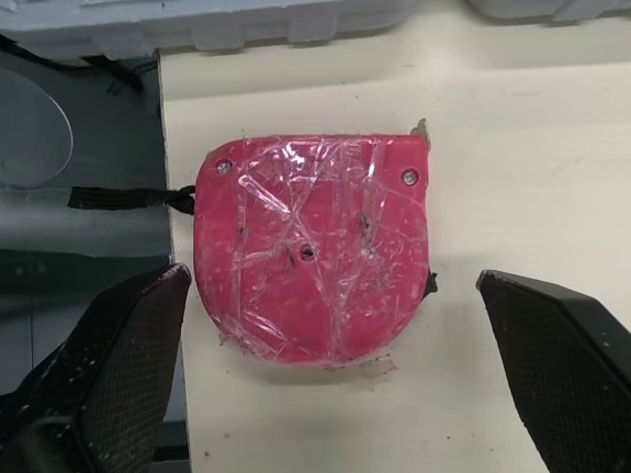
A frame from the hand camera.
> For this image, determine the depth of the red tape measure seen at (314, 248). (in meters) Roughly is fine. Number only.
0.10
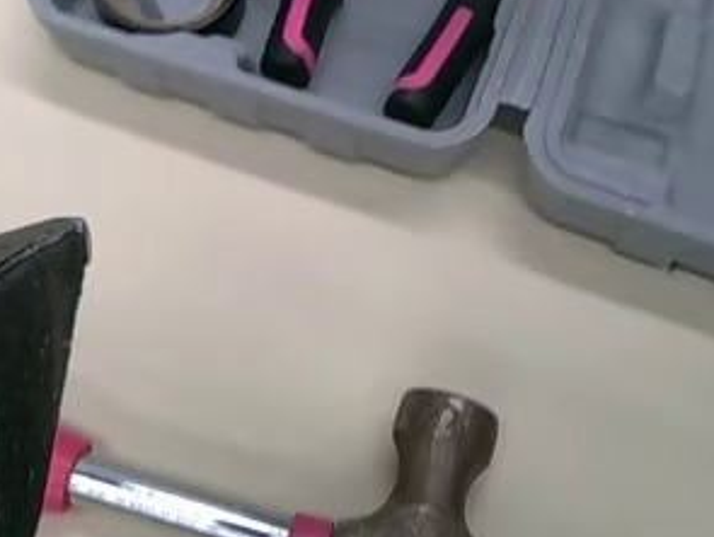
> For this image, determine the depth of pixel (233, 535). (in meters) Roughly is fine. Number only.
0.19
